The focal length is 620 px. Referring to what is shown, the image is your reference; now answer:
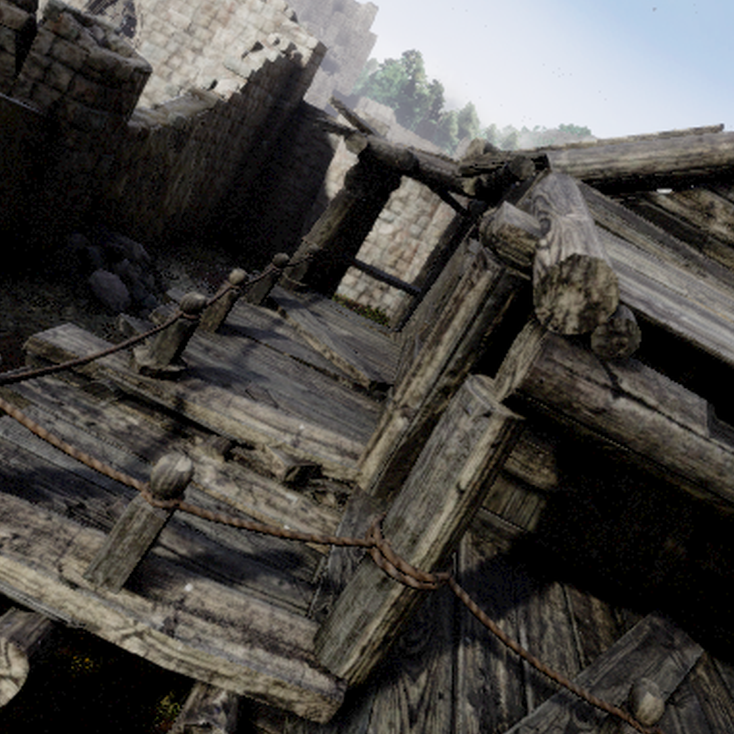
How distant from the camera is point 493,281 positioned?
4926mm

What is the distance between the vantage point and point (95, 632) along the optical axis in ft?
11.1

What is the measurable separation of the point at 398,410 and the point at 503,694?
2157 mm

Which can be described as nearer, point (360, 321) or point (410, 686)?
point (410, 686)

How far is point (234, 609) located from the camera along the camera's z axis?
3.70 meters

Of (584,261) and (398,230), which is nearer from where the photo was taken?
(584,261)

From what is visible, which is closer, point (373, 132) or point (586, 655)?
point (586, 655)

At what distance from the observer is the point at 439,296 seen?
916cm

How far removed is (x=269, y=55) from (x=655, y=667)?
18.7 meters

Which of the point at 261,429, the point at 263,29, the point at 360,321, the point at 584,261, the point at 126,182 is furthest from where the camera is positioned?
the point at 263,29

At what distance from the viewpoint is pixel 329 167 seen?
2169 centimetres

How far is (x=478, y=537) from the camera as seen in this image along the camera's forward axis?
5.62 m

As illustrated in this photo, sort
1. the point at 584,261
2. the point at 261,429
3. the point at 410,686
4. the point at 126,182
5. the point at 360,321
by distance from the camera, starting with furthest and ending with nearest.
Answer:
1. the point at 126,182
2. the point at 360,321
3. the point at 261,429
4. the point at 410,686
5. the point at 584,261

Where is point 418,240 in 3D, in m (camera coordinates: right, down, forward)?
(2.04, -4.91, 23.18)

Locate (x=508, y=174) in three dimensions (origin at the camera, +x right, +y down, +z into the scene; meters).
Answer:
(1.37, -1.86, 5.63)

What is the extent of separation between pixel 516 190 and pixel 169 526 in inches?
188

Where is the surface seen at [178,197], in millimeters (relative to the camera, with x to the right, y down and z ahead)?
(-5079, -4790, 17721)

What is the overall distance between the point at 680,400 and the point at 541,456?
2.30 meters

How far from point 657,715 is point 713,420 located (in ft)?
5.37

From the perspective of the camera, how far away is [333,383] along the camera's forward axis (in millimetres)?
7298

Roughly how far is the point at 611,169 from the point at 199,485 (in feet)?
13.8

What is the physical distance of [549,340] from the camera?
3137 mm

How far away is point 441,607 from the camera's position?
461 cm
